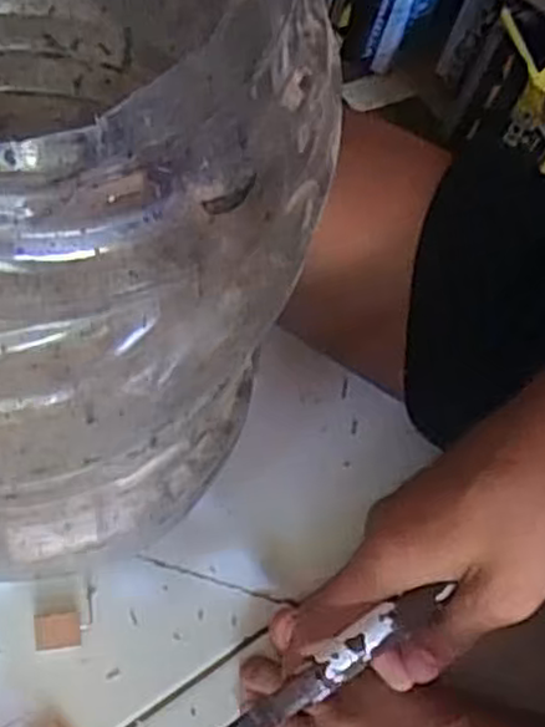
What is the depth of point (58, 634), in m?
0.464
